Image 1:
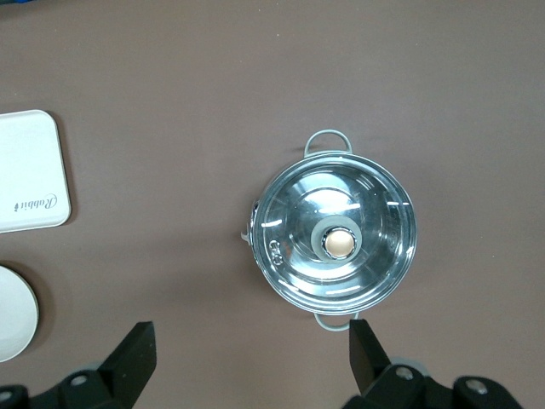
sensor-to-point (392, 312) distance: 63 cm.
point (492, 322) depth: 62 cm.
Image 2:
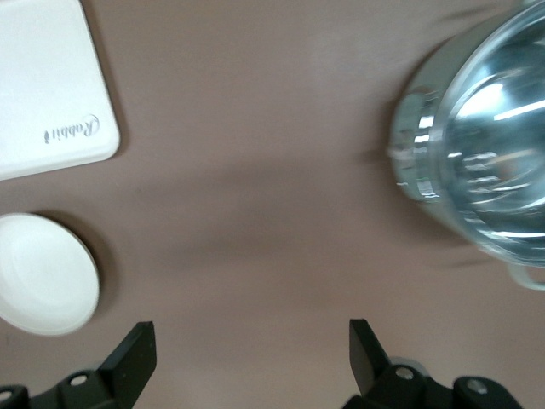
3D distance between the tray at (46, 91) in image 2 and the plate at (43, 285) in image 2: 30 cm.
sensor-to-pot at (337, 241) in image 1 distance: 42 cm.
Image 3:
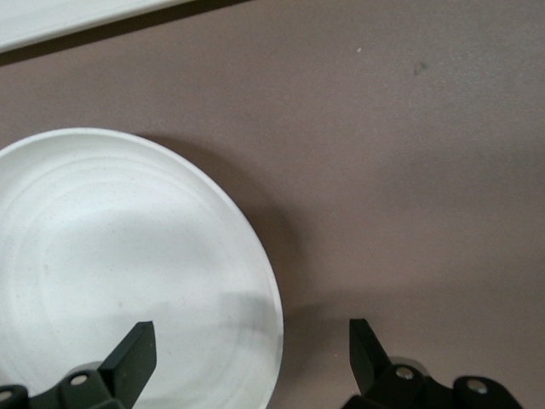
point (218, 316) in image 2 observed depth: 51 cm.
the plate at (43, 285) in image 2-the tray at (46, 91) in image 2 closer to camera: The tray.
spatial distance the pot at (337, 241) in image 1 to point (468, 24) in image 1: 47 cm.
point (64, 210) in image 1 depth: 63 cm.
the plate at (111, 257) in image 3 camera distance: 19 cm.
